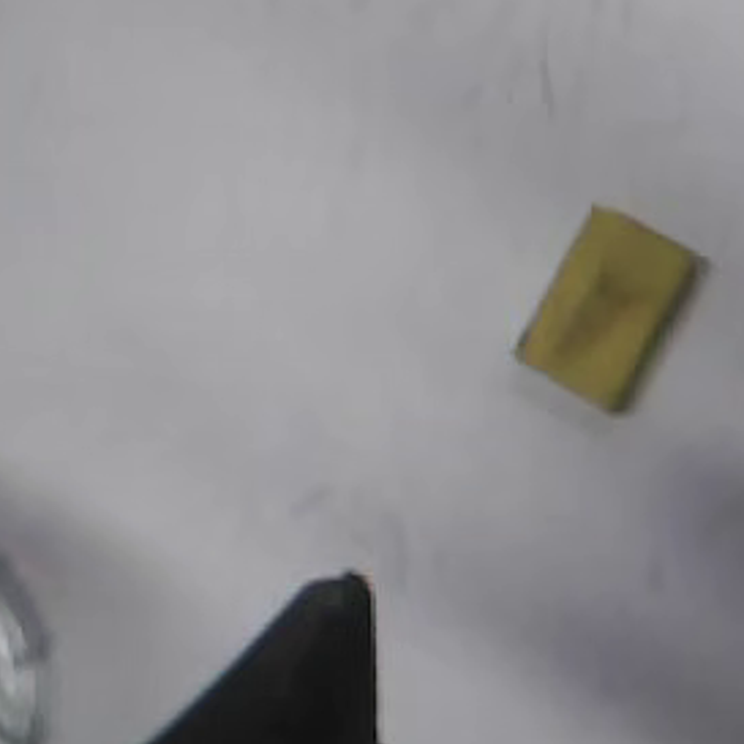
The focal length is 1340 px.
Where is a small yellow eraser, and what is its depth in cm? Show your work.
Position in the image: (622, 282)
Edge pixels: (566, 385), (651, 230)
Apparent size = √((651 − 566)² + (385 − 230)²) = 177 px
Actual size ≈ 3.1 cm
Depth = focal length × actual size ÷ apparent size = 1340 × 3.1 ÷ 177 = 23.5 cm
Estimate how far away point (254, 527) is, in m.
0.251
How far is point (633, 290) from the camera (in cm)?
23.6
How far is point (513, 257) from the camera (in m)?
0.251
